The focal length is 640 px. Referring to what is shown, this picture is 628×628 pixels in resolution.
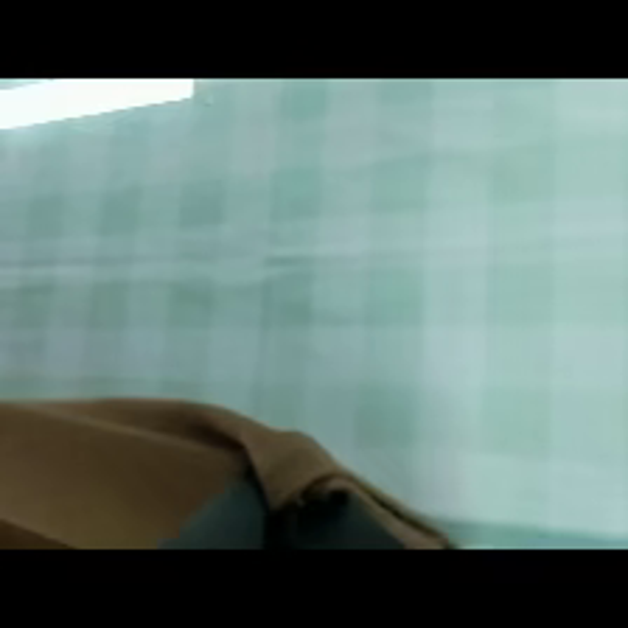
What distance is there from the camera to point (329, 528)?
0.459 ft

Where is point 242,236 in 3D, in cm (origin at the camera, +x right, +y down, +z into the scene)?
(-2.3, -8.7, 49.8)

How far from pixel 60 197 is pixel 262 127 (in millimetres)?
192

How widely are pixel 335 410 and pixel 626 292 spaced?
0.195 metres

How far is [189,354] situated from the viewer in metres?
0.495

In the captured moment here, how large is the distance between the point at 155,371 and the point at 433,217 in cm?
23.7

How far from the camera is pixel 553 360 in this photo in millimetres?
399

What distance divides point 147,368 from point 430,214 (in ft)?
0.796

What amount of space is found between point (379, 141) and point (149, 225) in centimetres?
19.6

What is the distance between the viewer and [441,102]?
464 mm

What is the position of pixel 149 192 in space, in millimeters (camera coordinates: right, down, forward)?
(-103, -132, 538)

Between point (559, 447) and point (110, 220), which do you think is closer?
point (559, 447)

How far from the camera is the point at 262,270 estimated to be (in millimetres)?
487

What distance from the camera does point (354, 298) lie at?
455mm

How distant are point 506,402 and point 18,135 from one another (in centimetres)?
49.6

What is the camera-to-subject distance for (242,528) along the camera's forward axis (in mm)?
140

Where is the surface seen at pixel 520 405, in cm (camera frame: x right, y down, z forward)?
(15.4, 3.5, 40.0)

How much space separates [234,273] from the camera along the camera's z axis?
1.623 feet

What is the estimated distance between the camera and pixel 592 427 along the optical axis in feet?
1.256
